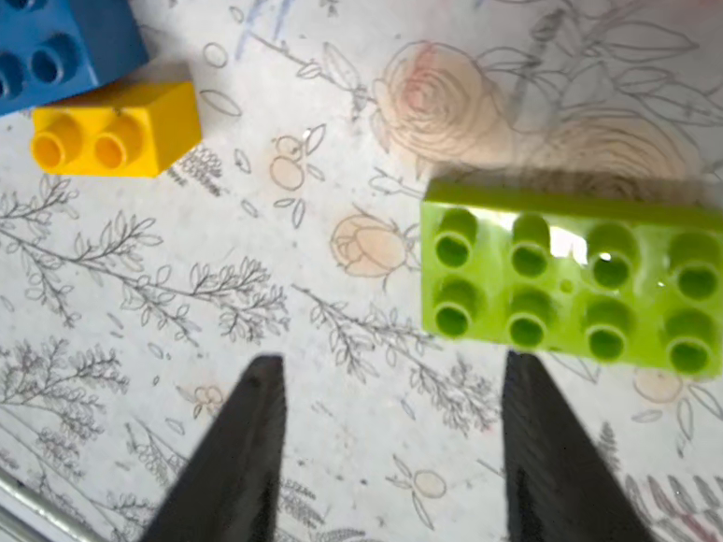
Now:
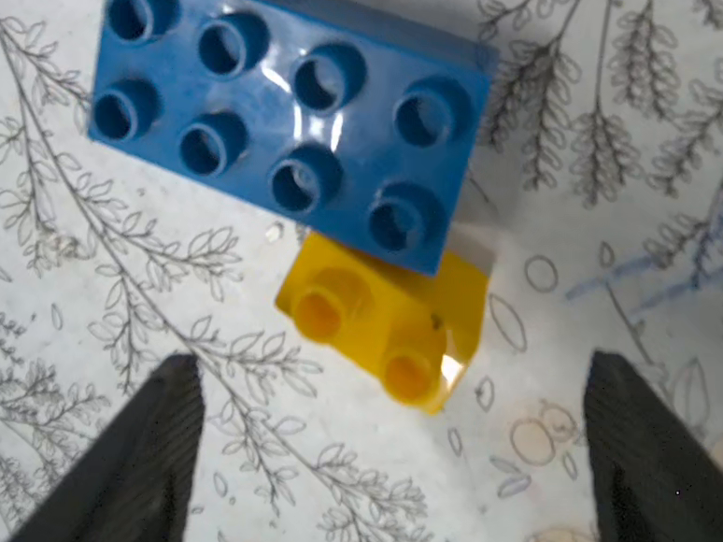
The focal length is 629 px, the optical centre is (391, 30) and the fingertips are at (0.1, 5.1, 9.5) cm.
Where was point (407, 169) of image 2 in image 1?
[45, 28]
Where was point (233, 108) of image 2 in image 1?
out of view
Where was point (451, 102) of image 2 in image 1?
out of view
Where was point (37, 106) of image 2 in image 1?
out of view
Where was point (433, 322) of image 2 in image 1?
[116, 112]
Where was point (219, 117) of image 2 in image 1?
out of view
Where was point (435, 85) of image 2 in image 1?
out of view
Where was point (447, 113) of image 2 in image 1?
out of view
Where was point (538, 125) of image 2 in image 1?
out of view
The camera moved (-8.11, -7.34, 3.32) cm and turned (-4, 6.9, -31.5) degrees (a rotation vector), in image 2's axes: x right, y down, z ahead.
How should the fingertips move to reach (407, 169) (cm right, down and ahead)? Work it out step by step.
Same point in image 1: (45, 28)
Lens distortion: small
Corrected for the turn = (45, 28) rotated by (4, -6.9, 31.5) degrees = (8, -234)
Disparity in y = -234 - 169 = -403 px
Pixels from centre = -234 - 30 = -264 px
Depth = (focal length × move down - pixels from centre × move ahead) / disparity = (629 × (-7.34) - (-264) × 3.32) / (-403) = (-4616.86 - (-876.48)) / (-403) = -3740.38 / (-403) = 9.3 cm
Right of the camera ≈ 0.2 cm
Down from the camera ≈ 1.9 cm
From the fingertips = (right, down, depth) - fingertips = (0.2, 1.9, 9.3) - (0.1, 5.1, 9.5) = (0.1, -3.2, -0.2) cm
Between the fingers? no
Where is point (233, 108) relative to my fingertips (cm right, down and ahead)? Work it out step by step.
Same point in image 1: out of view, so can't triangulate
Estimated depth ≈ 10.1 cm
Right of the camera = (x - centre x) × depth / focal length = (233 - 391) × 10.1 / 629 = -2.5 cm
Down from the camera = (y - centre y) × depth / focal length = (108 - 30) × 10.1 / 629 = 1.3 cm
From the fingertips = (right, down, depth) - fingertips = (-2.5, 1.3, 10.1) - (0.1, 5.1, 9.5) = (-2.6, -3.8, 0.6) cm
Between the fingers? no
